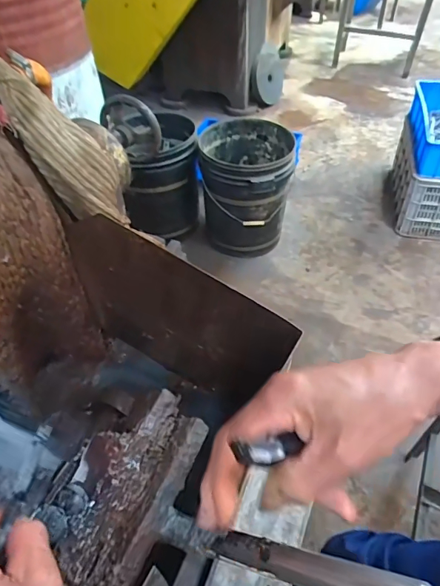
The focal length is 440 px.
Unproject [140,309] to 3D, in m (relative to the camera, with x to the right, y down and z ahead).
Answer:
(-0.092, 0.019, 0.502)

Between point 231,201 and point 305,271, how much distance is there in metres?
0.420

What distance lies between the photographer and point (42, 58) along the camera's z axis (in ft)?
4.847

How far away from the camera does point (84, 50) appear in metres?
1.680

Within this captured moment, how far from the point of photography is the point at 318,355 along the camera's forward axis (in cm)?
143.4

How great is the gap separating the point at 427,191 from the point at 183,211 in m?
0.975

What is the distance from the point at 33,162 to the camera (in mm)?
453

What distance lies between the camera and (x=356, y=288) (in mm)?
1661

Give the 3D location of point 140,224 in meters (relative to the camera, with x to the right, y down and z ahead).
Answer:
(-0.334, -0.287, 1.825)

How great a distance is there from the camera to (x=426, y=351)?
26.3 centimetres

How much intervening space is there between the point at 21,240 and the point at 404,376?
1.290 ft

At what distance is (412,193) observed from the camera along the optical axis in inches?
67.65

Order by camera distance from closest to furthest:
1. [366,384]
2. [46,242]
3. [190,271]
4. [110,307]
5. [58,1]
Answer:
[366,384] → [190,271] → [46,242] → [110,307] → [58,1]

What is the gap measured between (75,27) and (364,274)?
1.426 m

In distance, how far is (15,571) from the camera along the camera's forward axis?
225 mm

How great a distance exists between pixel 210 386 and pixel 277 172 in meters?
1.132

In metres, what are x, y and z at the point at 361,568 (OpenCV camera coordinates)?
(0.075, 0.147, 0.233)

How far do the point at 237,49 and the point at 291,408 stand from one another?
281.6 centimetres

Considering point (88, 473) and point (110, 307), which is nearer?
point (88, 473)

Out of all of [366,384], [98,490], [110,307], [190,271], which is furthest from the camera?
[110,307]

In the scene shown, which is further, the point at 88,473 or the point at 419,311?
the point at 419,311

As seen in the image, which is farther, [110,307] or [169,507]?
[110,307]

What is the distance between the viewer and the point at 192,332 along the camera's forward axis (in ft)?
1.599
